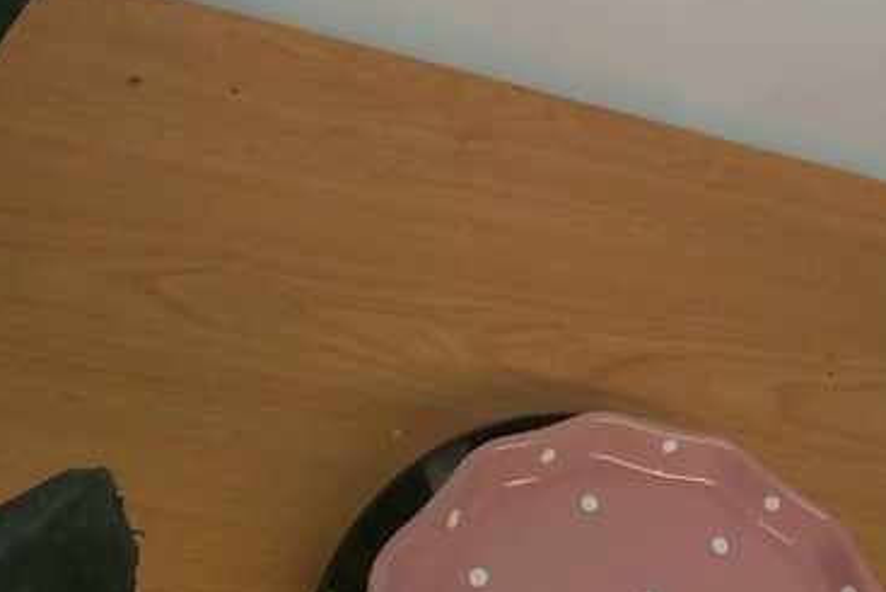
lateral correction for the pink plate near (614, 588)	right
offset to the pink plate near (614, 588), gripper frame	right by 1.5 cm / down by 19.7 cm / forward by 17.0 cm
